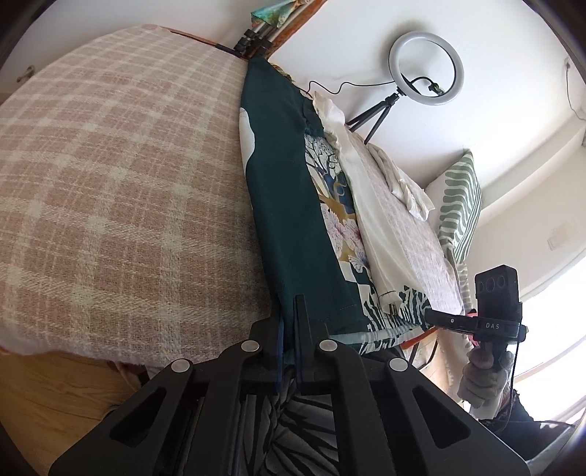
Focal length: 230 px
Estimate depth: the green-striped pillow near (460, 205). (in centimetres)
79.3 cm

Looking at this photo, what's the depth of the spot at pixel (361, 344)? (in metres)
0.170 m

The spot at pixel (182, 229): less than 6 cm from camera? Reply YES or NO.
NO

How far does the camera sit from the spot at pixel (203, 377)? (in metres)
0.063 m

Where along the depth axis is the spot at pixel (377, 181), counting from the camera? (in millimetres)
466 mm

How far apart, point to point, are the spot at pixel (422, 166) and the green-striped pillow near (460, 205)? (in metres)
0.254 m

